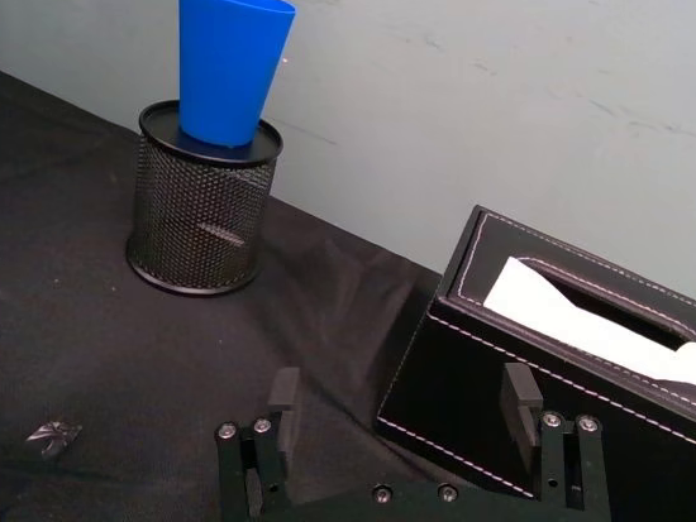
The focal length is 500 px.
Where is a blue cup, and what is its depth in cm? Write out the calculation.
Position in the image: (234, 28)
Opposite edges: (179, 51), (272, 77)
Size in the image = √((272 − 179)² + (77 − 51)²) = 97 px
Real size ≈ 5.1 cm
Distance from the camera = focal length × real size / size in the image = 500 × 5.1 / 97 = 26.3 cm
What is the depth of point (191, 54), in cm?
26.3
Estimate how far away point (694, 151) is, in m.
0.597
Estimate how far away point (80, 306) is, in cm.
28.3
